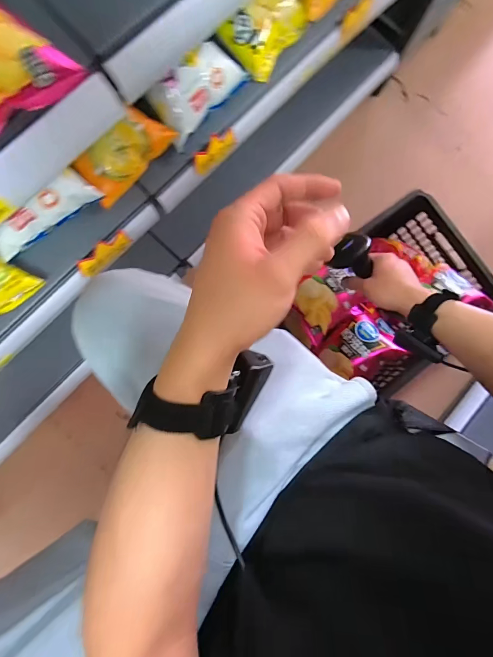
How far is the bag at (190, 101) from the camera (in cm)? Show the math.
Endpoints: (227, 54), (162, 122)
Actual span ≈ 14.5 cm
Span in pixels = sqrt((227 - 162)^2 + (122 - 54)^2) = 94 px
Focal length ≈ 330 px
Depth = focal length * actual span / span in pixels = 330 * 14.5 / 94 = 50.9 cm
